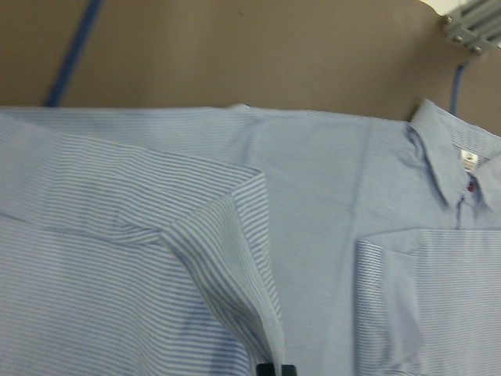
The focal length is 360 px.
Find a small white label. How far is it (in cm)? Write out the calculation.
Location: (468, 158)
Edges: (469, 152), (469, 171)
Size in the image = 171 − 152 = 19 px
Physical size ≈ 2.4 cm
Depth = focal length × physical size / size in the image = 360 × 2.4 / 19 = 45.5 cm
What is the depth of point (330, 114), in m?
0.363
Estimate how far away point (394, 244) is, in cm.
37.0
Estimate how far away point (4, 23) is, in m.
0.261
